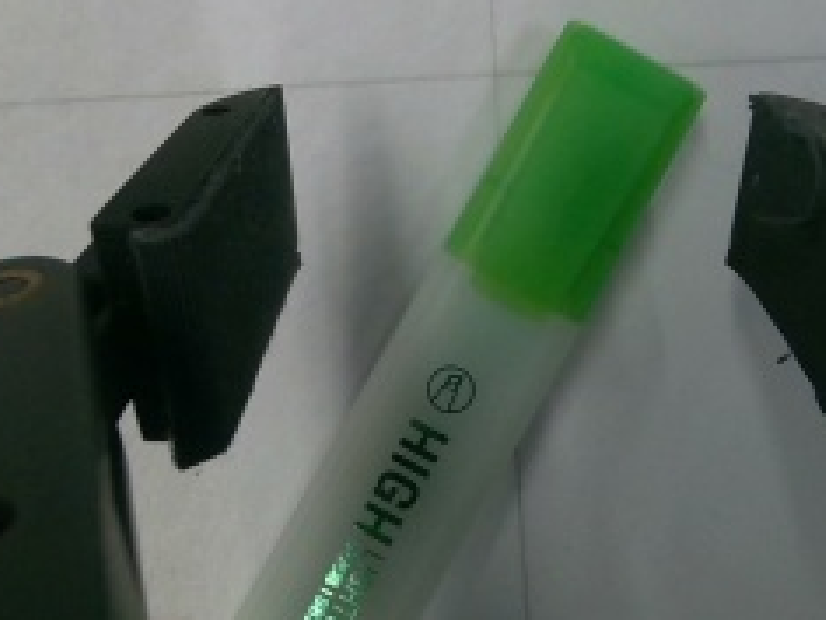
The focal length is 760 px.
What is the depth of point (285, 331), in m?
0.129
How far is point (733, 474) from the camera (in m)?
0.126
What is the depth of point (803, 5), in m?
0.125
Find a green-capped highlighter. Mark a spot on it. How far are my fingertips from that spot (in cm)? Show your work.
Where the fingertips would meet: pixel (499, 184), depth ≈ 10.8 cm
Green-capped highlighter: pixel (467, 366), depth ≈ 11.3 cm
Ahead = object depth − fingertip depth = 11.3 − 10.8 = 0.5 cm
Right of the fingertips ≈ -0.5 cm
Down from the fingertips ≈ 2.7 cm
Total distance = √(ahead² + right² + down²) = √(0.5² + (-0.5)² + 2.7²) = 2.8 cm
